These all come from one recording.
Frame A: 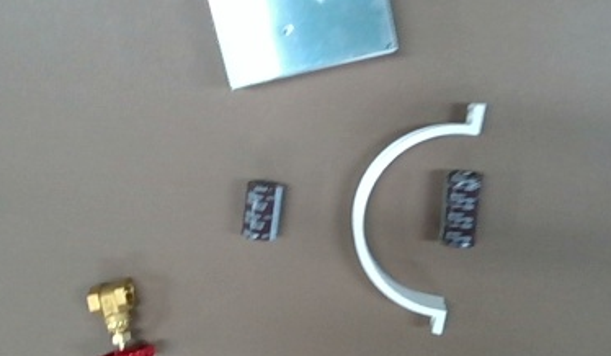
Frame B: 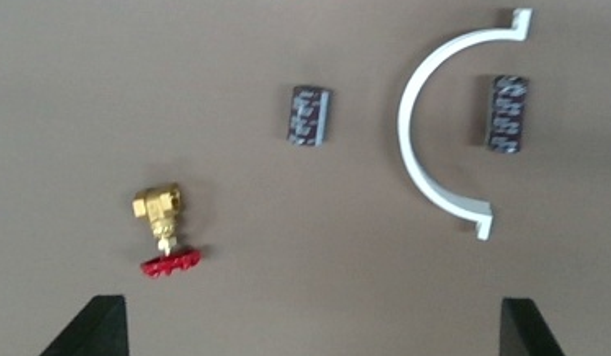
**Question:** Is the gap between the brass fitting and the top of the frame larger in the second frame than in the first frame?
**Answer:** no

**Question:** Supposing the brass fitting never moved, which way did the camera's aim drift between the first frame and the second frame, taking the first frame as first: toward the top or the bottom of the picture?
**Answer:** the bottom

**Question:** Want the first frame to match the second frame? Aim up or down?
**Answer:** down

